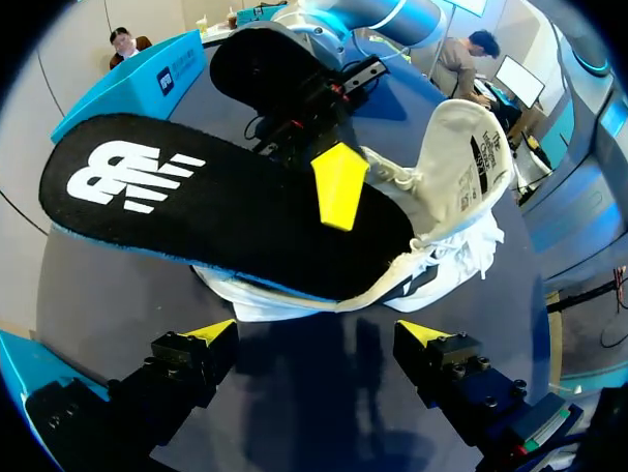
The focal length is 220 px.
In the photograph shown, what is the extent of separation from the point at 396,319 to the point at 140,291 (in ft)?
0.91

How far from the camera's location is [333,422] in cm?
14.3

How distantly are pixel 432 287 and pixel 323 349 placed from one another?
10.9 cm

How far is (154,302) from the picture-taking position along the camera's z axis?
180 millimetres

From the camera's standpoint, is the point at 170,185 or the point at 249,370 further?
the point at 249,370

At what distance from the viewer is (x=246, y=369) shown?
163mm

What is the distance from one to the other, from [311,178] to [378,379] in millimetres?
179

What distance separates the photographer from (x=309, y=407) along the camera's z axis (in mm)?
150

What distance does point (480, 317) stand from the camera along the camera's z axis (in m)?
0.19

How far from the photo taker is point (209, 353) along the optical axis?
6.8 cm

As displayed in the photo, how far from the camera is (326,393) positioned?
0.16m

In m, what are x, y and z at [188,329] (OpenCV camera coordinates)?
(-0.122, 0.090, 0.173)

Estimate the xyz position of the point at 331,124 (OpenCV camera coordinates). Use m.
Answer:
(0.010, -0.062, 0.111)

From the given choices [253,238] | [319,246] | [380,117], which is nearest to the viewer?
[253,238]

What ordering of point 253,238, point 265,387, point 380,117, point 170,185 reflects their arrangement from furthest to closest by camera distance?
point 380,117, point 265,387, point 253,238, point 170,185

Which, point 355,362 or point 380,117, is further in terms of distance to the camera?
point 380,117

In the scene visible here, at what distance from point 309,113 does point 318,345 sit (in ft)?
0.60

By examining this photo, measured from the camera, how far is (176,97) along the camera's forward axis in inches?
13.02

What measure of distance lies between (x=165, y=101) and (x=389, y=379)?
552mm

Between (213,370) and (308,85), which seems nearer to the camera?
(213,370)

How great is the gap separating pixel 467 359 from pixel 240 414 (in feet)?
0.62

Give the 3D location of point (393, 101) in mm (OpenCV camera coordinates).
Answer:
(157, -268, 355)

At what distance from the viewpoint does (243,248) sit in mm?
80
